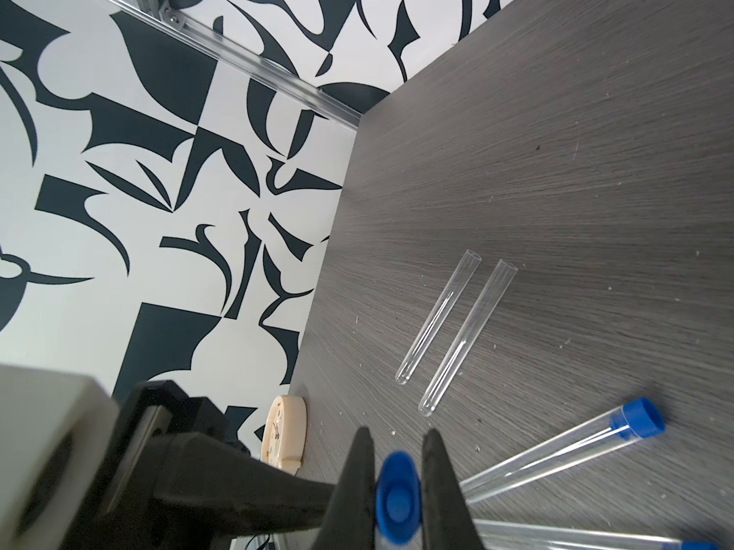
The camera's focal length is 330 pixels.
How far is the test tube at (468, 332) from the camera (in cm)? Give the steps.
Real size ~ 15.2 cm
Opposite edges: (421, 413), (509, 263)
Size in pixels = sqrt((509 - 421)**2 + (413 - 263)**2) = 174 px
Depth = focal length * real size / size in pixels = 330 * 15.2 / 174 = 28.8 cm
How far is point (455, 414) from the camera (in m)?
0.280
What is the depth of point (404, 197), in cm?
46.5
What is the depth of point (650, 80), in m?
0.212
